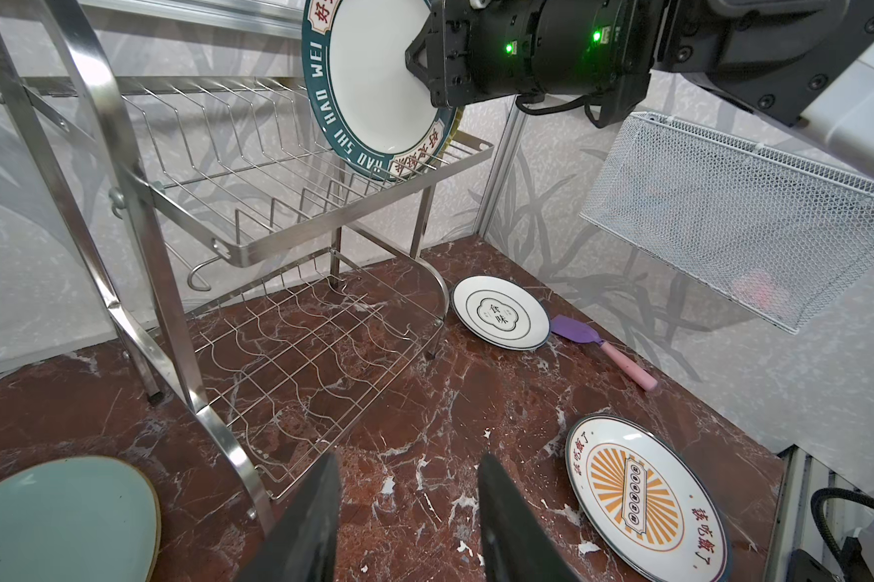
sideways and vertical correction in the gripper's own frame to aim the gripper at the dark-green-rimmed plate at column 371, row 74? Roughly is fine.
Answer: Left by 3 centimetres, up by 11 centimetres
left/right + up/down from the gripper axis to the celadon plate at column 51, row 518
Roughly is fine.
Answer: Left by 34 centimetres, down by 24 centimetres
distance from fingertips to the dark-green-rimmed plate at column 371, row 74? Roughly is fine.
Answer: 32 centimetres
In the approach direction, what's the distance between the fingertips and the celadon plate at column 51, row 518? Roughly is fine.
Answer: 13 centimetres
